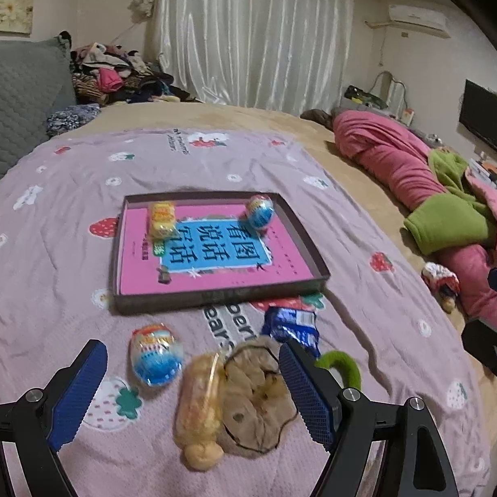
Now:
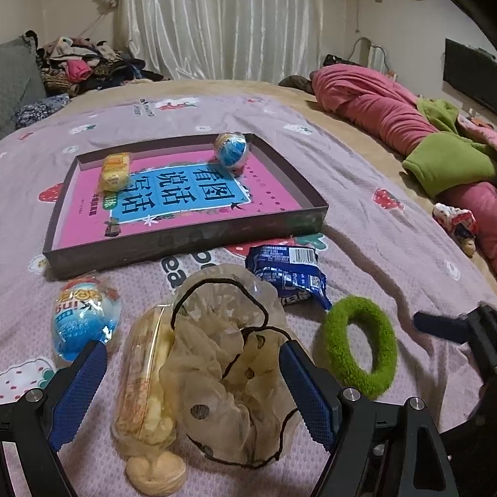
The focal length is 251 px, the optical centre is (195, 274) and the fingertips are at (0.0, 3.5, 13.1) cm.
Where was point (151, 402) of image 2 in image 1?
[209, 410]
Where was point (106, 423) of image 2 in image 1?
[168, 424]
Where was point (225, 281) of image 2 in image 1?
[260, 347]
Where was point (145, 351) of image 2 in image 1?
[206, 380]
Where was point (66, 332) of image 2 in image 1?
[152, 366]
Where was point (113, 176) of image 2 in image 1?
[163, 228]
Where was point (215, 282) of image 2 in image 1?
[255, 347]
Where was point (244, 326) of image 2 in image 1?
[265, 369]
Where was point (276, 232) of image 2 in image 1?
[288, 293]
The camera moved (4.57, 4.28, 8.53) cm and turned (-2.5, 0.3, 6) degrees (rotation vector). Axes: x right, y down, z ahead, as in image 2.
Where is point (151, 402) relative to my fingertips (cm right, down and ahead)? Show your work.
Match in image 1: (209, 410)
Lens distortion: too large to triangulate
Estimated depth ~ 11.5 cm
Right of the camera ~ -2.3 cm
Down from the camera ~ 6.5 cm
Offset = (right, down, depth) - fingertips = (-2.3, 6.5, 11.5) - (0.0, 3.5, 13.1) = (-2.3, 3.0, -1.6) cm
Between the fingers? no
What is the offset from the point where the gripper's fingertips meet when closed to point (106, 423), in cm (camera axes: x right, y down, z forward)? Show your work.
Match in image 1: (168, 424)
Lens distortion: too large to triangulate
Estimated depth ~ 13.6 cm
Right of the camera ~ -5.8 cm
Down from the camera ~ 9.7 cm
Offset = (right, down, depth) - fingertips = (-5.8, 9.7, 13.6) - (0.0, 3.5, 13.1) = (-5.8, 6.2, 0.5) cm
Between the fingers? no
